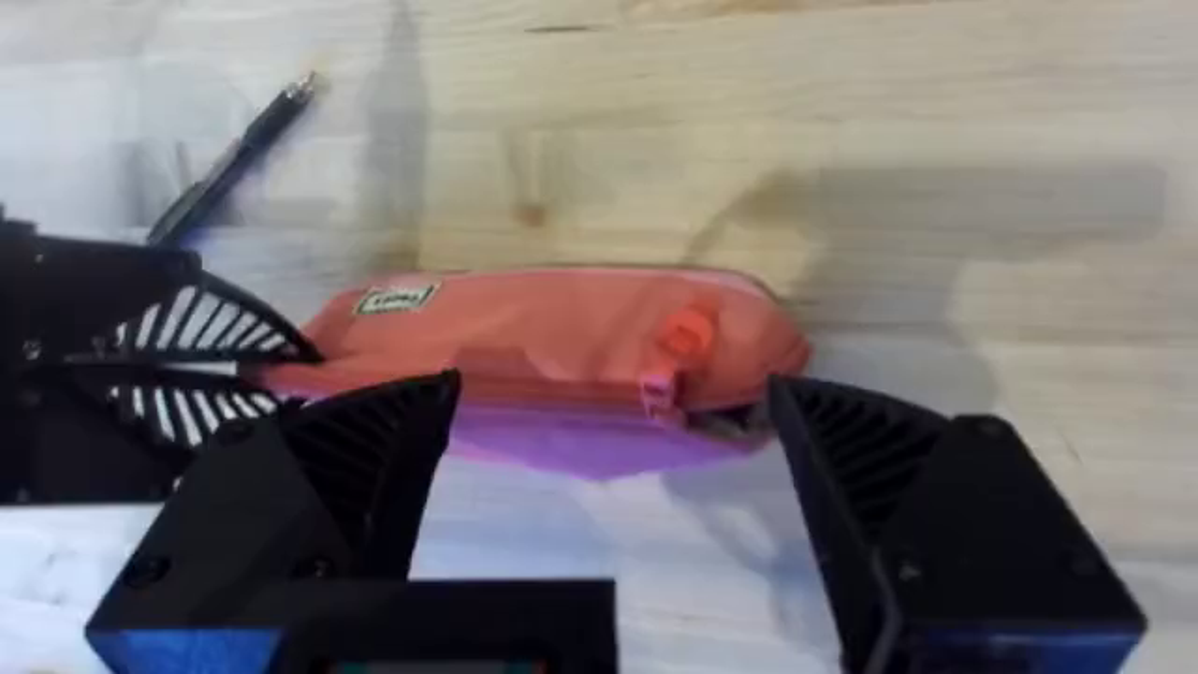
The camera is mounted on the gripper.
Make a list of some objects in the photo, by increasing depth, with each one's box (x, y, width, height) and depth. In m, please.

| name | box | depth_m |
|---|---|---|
| pink pencil case | [255, 268, 556, 211] | 0.236 |
| black pen | [146, 73, 170, 174] | 0.360 |

